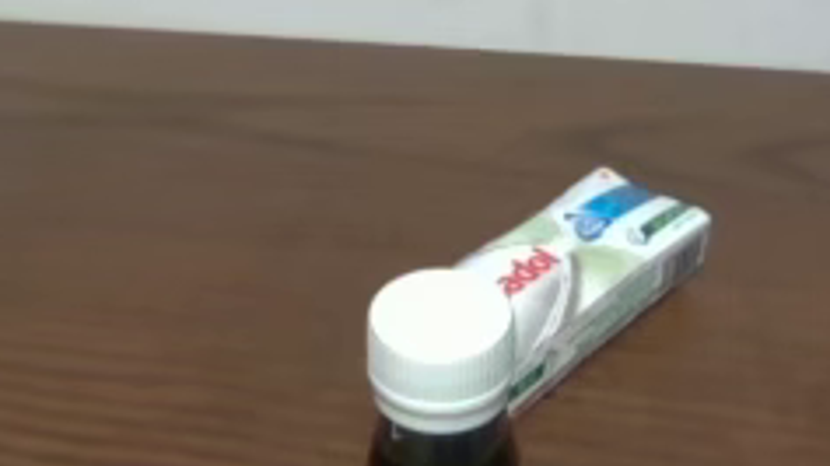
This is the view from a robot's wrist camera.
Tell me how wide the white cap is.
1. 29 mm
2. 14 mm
1
